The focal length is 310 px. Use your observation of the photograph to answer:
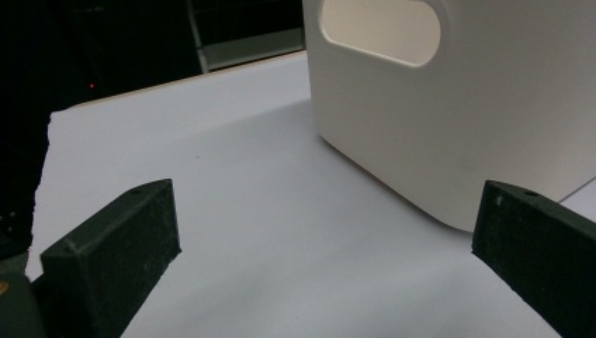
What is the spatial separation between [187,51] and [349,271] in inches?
72.68

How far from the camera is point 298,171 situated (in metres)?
0.239

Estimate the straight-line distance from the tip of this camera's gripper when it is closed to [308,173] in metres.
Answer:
0.121

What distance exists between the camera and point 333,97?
21.6 cm

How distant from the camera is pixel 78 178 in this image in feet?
0.842

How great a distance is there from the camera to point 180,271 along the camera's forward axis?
0.563 ft

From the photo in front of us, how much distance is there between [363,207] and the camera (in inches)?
7.88

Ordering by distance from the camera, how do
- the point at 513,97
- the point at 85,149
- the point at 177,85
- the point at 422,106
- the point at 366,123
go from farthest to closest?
the point at 177,85 > the point at 85,149 > the point at 366,123 > the point at 422,106 > the point at 513,97

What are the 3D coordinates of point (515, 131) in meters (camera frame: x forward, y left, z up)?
(0.124, -0.089, 0.015)

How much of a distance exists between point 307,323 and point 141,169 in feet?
0.640

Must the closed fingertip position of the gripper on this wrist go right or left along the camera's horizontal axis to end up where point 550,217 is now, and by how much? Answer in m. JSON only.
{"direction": "right", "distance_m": 0.040}

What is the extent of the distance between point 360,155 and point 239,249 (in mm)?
105

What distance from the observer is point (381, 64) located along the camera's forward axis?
158 millimetres

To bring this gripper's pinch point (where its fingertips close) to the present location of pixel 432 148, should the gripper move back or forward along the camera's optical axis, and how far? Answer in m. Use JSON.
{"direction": "forward", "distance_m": 0.042}

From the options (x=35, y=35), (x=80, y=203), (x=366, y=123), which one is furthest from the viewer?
(x=35, y=35)

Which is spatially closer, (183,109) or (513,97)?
(513,97)

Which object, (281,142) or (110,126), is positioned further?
(110,126)

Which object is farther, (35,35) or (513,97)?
(35,35)

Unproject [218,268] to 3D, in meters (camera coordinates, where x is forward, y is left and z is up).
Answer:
(0.171, 0.045, -0.056)

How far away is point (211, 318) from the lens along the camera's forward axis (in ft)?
0.484

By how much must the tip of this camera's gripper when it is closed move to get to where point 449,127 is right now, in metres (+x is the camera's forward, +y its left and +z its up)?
(0.027, -0.060, 0.027)

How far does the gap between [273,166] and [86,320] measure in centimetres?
19.0

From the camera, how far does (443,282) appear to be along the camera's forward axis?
15.2 centimetres

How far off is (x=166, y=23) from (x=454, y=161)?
1.818m

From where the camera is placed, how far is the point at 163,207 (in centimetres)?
9.0

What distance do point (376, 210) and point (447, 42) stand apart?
108 millimetres

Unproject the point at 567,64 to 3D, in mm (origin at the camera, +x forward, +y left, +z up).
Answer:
(108, -96, 38)
